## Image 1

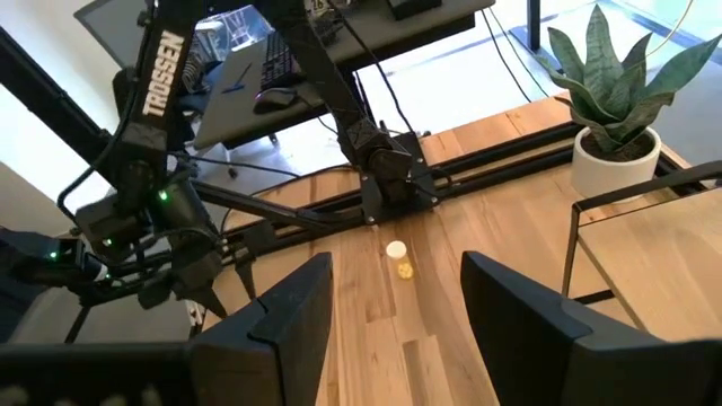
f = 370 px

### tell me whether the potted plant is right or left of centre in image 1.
right

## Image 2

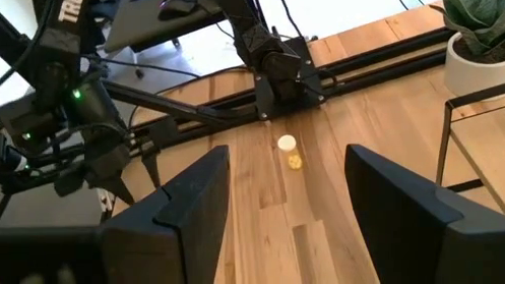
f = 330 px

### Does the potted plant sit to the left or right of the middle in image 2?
right

